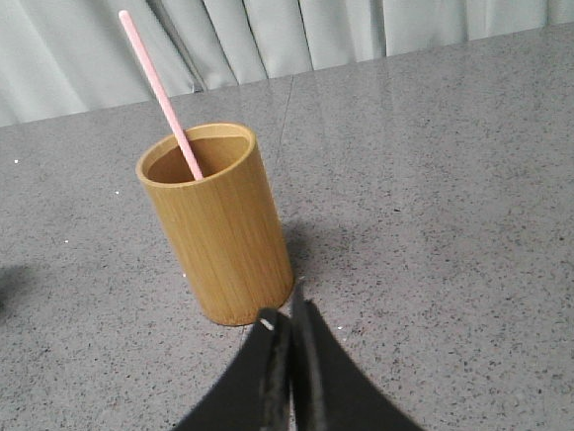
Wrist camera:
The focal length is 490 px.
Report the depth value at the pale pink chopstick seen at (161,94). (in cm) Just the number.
33.5
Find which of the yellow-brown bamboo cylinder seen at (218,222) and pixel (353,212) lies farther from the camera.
pixel (353,212)
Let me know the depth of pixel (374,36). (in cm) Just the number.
70.2
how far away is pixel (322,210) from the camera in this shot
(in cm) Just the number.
46.0
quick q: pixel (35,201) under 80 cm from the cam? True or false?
true
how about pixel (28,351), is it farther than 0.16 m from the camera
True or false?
true
